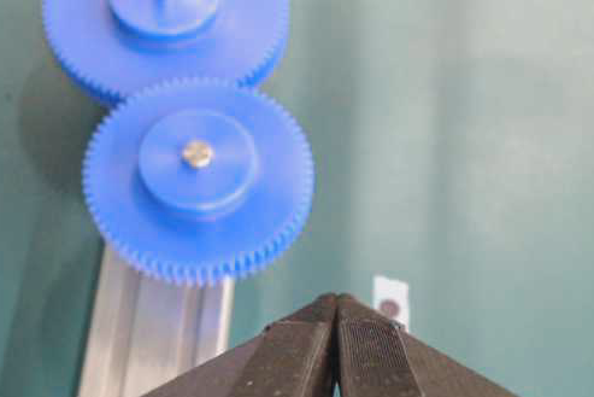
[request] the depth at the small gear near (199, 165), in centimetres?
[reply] 34 centimetres
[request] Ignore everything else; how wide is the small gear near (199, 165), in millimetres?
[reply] 103 millimetres
